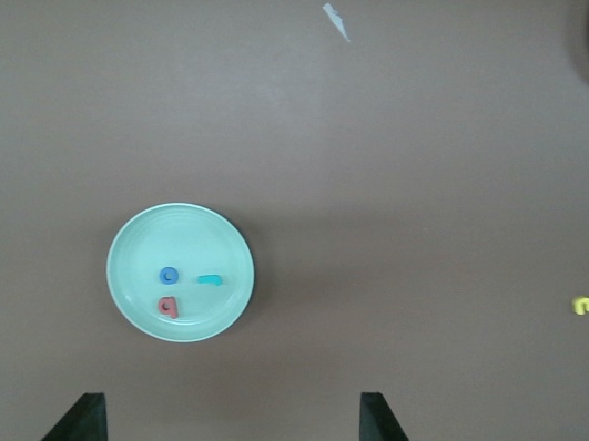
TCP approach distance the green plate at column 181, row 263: 438 millimeters
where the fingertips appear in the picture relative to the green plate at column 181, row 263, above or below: Below
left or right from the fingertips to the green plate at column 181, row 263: Left
